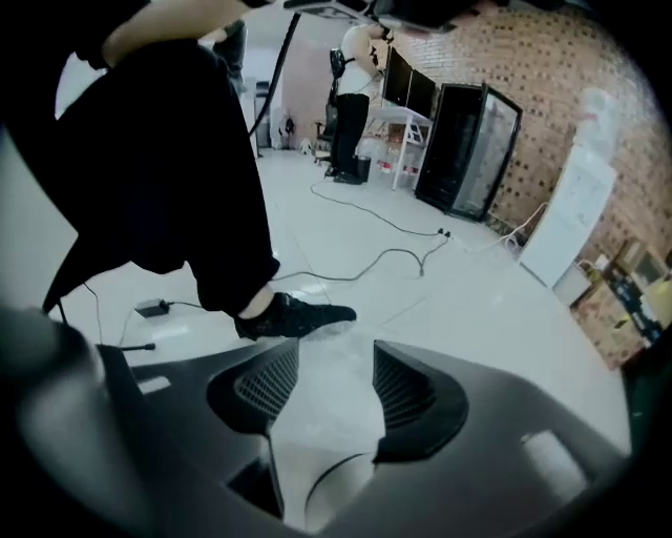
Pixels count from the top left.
the surface at (204, 315) depth (from camera): 35.8 cm
estimated depth of the surface at (315, 406): 24.8 cm
farther from camera (the surface at (299, 190) vs the hazy trash bag at (336, 333)): the surface at (299, 190)
the shoe at (299, 313) depth: 29.8 cm
the surface at (360, 186) camera distance: 142.0 cm
sensor-to-surface at (382, 192) distance: 133.6 cm
the surface at (337, 343) observed depth: 34.8 cm
sensor-to-surface at (315, 228) distance: 73.6 cm
